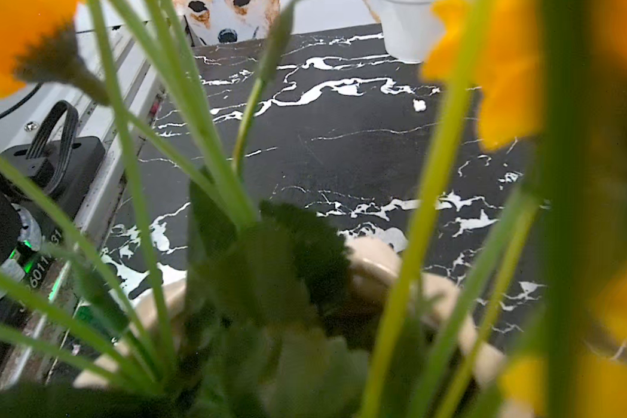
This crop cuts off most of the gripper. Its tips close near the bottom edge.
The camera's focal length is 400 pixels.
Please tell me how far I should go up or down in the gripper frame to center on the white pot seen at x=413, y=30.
up by 5.1 centimetres
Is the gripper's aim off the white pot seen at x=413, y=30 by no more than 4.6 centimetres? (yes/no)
no
